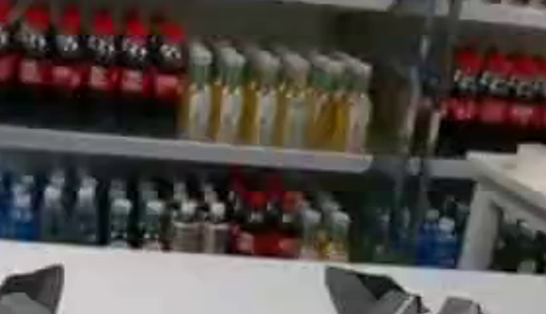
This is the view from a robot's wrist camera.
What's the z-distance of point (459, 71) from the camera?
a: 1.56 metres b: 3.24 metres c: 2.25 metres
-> a
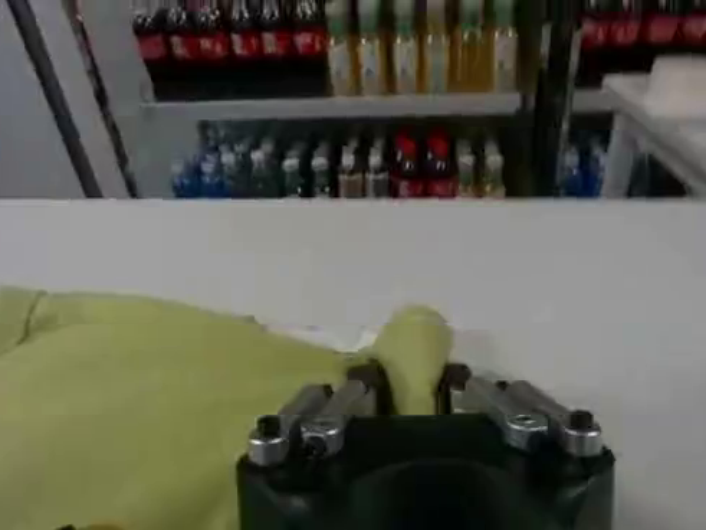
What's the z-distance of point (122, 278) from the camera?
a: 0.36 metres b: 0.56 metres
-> a
